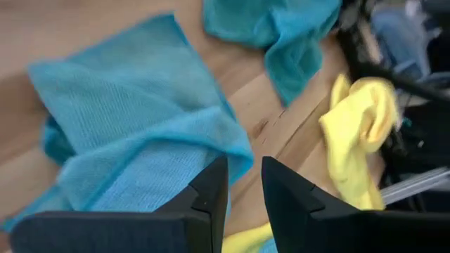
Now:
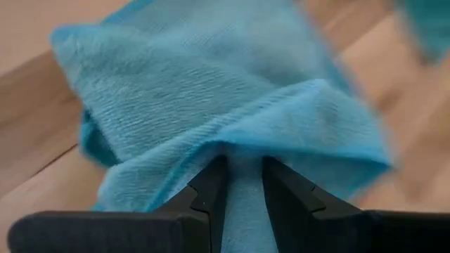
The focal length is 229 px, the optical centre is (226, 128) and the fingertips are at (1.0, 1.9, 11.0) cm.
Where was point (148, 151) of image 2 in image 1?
[101, 146]
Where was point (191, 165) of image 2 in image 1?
[136, 156]
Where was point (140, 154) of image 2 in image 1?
[94, 148]
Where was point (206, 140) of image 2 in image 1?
[148, 137]
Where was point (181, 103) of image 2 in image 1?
[124, 117]
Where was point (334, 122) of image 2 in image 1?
[224, 132]
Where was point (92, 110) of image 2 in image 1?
[57, 118]
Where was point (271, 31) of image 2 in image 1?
[185, 79]
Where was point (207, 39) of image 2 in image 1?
[142, 78]
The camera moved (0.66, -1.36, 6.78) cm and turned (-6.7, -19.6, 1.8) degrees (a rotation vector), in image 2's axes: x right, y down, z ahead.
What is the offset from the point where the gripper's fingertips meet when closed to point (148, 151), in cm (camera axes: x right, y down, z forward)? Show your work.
Match in image 1: (101, 146)
Lens distortion: small
Corrected for the turn = (101, 146) rotated by (6.7, 19.6, -1.8) degrees = (190, 121)
Parallax in x = 190 − 148 = 42 px
Pixels from centre = 190 − 226 = -36 px
Depth = (focal length × move right − pixels from centre × move ahead) ÷ parallax = (229 × 0.66 − (-36) × 6.78) ÷ 42 = (151.14 − (-244.08)) ÷ 42 = 395.22 ÷ 42 = 9.4 cm
Right of the camera = (x − centre x) × depth ÷ focal length = (148 − 226) × 9.4 ÷ 229 = -3.2 cm
Down from the camera = (y − centre y) × depth ÷ focal length = (151 − 128) × 9.4 ÷ 229 = 0.9 cm
From the fingertips = (right, down, depth) − fingertips = (-3.2, 0.9, 9.4) − (1.0, 1.9, 11.0) = (-4.2, -1.0, -1.6) cm
Between the fingers? maybe
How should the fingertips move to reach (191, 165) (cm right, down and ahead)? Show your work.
Match in image 1: (136, 156)
Lens distortion: small
Corrected for the turn = (136, 156) rotated by (6.7, 19.6, -1.8) degrees = (219, 129)
Parallax in y = 129 − 165 = -36 px
Pixels from centre = 129 − 128 = 1 px
Depth = (focal length × move down − pixels from centre × move ahead) ÷ parallax = (229 × (-1.36) − 1 × 6.78) ÷ (-36) = (-311.44 − 6.78) ÷ (-36) = -318.22 ÷ (-36) = 8.8 cm
Right of the camera = (x − centre x) × depth ÷ focal length = (191 − 226) × 8.8 ÷ 229 = -1.3 cm
Down from the camera = (y − centre y) × depth ÷ focal length = (165 − 128) × 8.8 ÷ 229 = 1.4 cm
From the fingertips = (right, down, depth) − fingertips = (-1.3, 1.4, 8.8) − (1.0, 1.9, 11.0) = (-2.3, -0.5, -2.2) cm
Between the fingers? maybe
